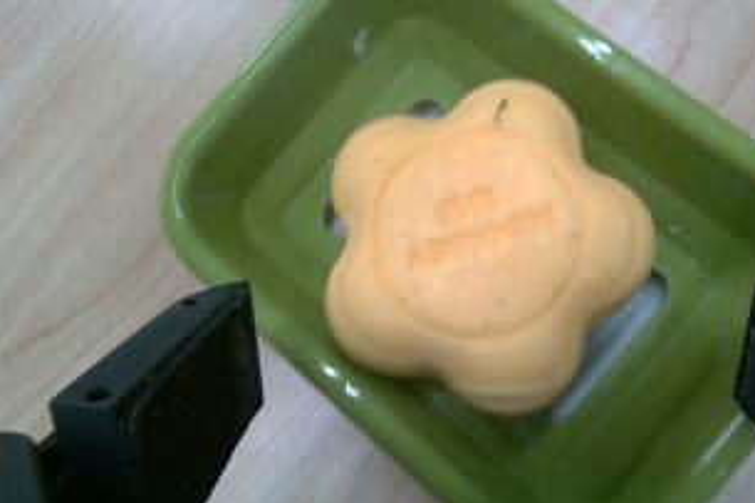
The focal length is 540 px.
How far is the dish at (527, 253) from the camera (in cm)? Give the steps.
Real size: about 11.4 cm
Opposite edges: (276, 35), (751, 447)
Size in the image = sqrt((751 - 276)^2 + (447 - 35)^2) = 629 px
Distance from the camera = focal length * real size / size in the image = 540 * 11.4 / 629 = 9.8 cm
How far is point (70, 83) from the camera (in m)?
0.160
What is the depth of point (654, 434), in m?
0.118
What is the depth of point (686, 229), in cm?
12.2
